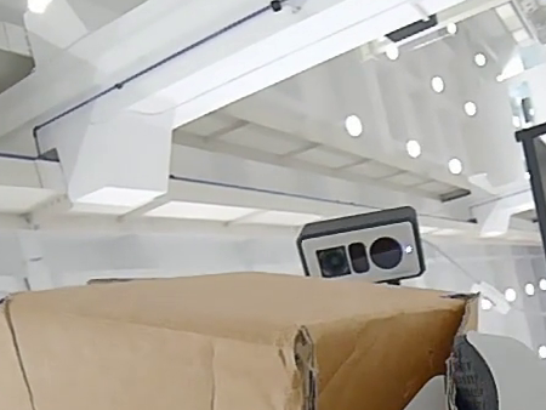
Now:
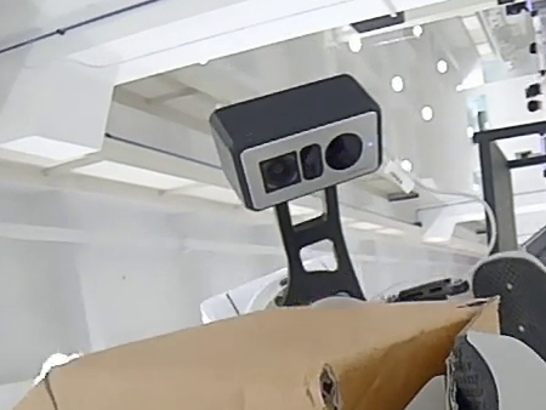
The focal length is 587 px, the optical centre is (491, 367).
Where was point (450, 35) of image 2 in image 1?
[485, 27]
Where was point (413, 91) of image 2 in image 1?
[454, 89]
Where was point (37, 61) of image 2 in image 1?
[100, 116]
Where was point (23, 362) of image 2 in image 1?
hidden
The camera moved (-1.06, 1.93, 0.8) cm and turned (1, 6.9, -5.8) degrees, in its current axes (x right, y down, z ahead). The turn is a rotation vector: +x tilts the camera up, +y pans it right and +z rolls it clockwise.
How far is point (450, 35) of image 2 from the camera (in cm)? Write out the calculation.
In image 1: (485, 27)
Lens distortion: too large to triangulate
Depth by eye ≈ 528.5 cm
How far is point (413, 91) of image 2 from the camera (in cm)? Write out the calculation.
In image 1: (454, 89)
Lens distortion: small
With the camera's turn undone = (454, 89) rotated by (-1, -6.9, 5.8) degrees = (411, 92)
Disparity in x = 411 − 413 = -2 px, too small to triangulate
Depth by eye ≈ 536.5 cm
